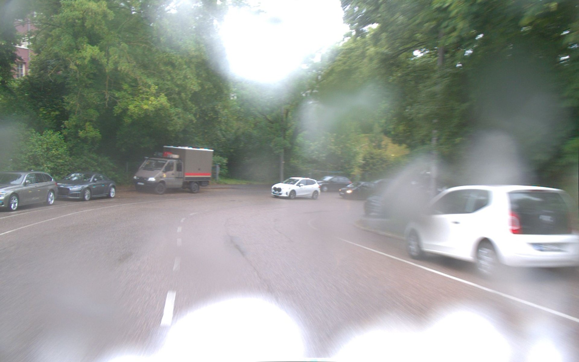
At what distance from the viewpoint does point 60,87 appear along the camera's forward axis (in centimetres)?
3696

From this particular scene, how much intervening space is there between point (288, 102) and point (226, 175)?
12635 mm

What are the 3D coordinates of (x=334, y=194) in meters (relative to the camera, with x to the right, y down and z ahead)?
(3.53, 1.35, 42.99)

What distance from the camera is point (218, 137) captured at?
164 ft

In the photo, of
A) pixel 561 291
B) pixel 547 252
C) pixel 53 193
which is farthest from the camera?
pixel 53 193

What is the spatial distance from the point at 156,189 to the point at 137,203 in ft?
33.5

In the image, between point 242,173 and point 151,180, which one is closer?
point 151,180

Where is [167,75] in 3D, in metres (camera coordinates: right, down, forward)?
(-8.14, -6.32, 31.36)

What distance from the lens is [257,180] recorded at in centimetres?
4861

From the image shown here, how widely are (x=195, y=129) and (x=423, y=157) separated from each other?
98.2 ft

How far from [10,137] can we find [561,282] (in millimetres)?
26910

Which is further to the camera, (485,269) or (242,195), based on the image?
(242,195)

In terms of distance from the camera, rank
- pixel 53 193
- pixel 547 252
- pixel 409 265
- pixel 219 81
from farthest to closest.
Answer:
1. pixel 219 81
2. pixel 53 193
3. pixel 409 265
4. pixel 547 252

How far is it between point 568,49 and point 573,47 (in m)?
0.09

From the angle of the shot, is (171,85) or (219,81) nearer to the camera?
(171,85)

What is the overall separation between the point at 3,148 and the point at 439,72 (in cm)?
2006

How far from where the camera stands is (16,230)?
13.3 meters

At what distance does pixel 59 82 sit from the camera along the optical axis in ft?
122

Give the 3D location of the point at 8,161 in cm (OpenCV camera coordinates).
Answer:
(-1401, -75, 2385)

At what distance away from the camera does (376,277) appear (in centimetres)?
763

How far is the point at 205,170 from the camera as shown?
117 ft

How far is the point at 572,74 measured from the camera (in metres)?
11.4

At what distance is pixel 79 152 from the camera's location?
31344 millimetres
